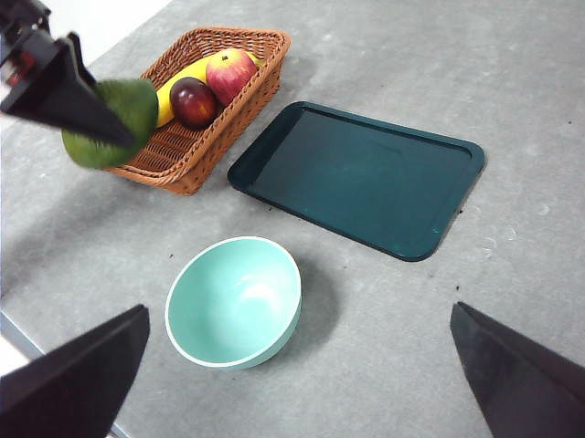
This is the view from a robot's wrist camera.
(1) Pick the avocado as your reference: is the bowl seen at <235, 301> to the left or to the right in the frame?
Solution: Right.
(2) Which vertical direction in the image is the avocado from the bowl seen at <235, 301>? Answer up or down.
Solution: Up.
